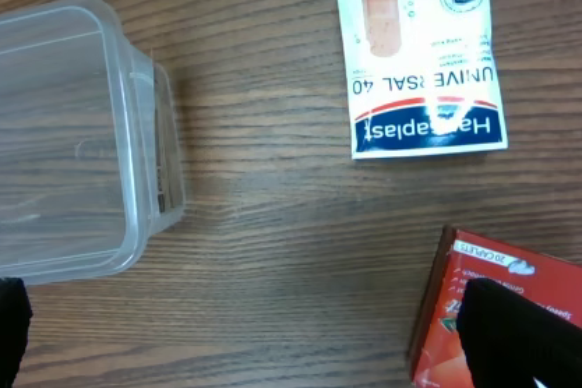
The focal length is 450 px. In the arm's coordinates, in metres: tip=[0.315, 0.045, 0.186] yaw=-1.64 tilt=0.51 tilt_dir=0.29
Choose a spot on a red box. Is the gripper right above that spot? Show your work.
Red box: pixel (553, 281)
Going straight down, the gripper lands at: (297, 206)
Gap right in the picture ≈ 0.129 m
Gap up in the picture ≈ -0.031 m
Picture right, in the arm's axes = (cos(yaw), sin(yaw)) = (cos(-1.64), sin(-1.64)) = (-0.069, -0.998)
Picture up, in the arm's axes = (-sin(yaw), cos(yaw)) = (0.998, -0.069)
Move = gap right × picture right + gap up × picture up = 0.129 × (-0.069, -0.998) + (-0.031) × (0.998, -0.069) = (-0.040, -0.127) m
New position = tip + move = (0.315, 0.045) + (-0.040, -0.127) = (0.275, -0.082) m
Length of the move = √((-0.040)² + (-0.127)²) = 0.133 m
Lined up (within 0.02 m)? 0.133 ≥ 0.02, so no
